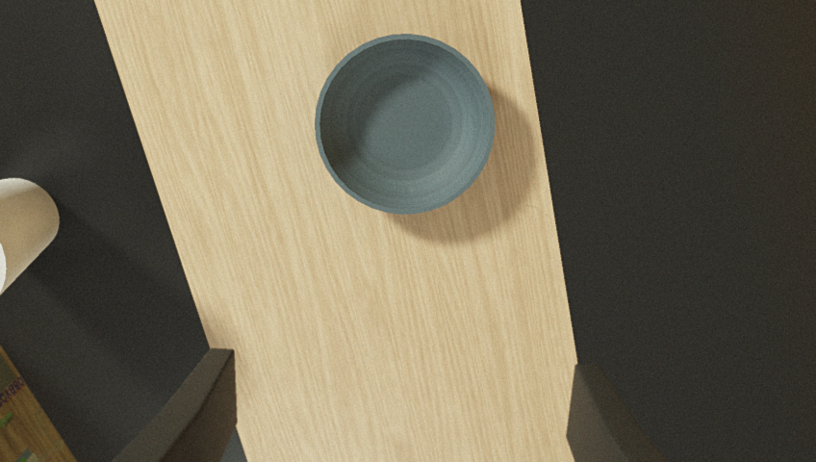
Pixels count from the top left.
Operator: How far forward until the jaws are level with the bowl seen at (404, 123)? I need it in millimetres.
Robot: The fingertips would draw level with the bowl seen at (404, 123) after a forward move of 276 mm.
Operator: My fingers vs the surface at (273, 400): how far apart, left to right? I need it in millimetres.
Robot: Laterally, the surface at (273, 400) lies away from the gripper tips by 96 mm to the left.
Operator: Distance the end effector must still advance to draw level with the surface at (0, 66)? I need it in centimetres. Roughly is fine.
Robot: Depth-wise, along the approach, the surface at (0, 66) lies in front of the fingers by 27 cm.
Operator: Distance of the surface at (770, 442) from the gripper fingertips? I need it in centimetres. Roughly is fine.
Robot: Straight-line range from the fingertips to the surface at (770, 442): 44 cm.
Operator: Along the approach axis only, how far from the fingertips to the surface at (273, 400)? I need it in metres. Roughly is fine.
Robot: Along the gripper's pointing direction, the surface at (273, 400) lies ahead of the fingertips by 0.28 m.
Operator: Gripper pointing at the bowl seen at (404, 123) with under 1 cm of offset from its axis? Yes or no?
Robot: no
